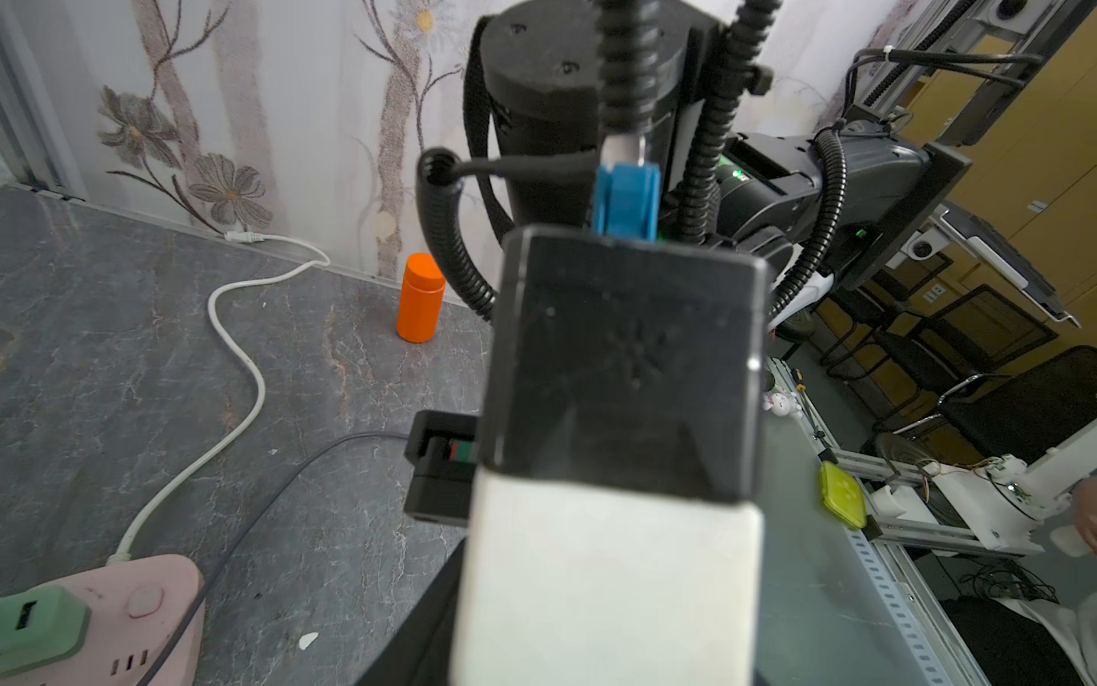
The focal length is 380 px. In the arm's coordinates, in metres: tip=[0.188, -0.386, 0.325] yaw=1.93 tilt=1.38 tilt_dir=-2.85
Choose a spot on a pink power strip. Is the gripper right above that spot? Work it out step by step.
Pink power strip: pixel (139, 594)
Going straight down, the gripper lands: below the picture
Gap right in the picture ≈ -0.198 m
Gap up in the picture ≈ 0.059 m
Picture right, in the arm's axes = (cos(yaw), sin(yaw)) = (cos(1.93), sin(1.93)) = (-0.352, 0.936)
Picture up, in the arm's axes = (-sin(yaw), cos(yaw)) = (-0.936, -0.352)
Move = gap right * picture right + gap up * picture up = -0.198 * (-0.352, 0.936) + 0.059 * (-0.936, -0.352) = (0.014, -0.206) m
New position = tip + move = (0.188, -0.386) + (0.014, -0.206) = (0.202, -0.592) m
Length of the move = sqrt(0.014^2 + (-0.206)^2) = 0.206 m
Lined up (within 0.02 m)? 0.206 >= 0.02, so no
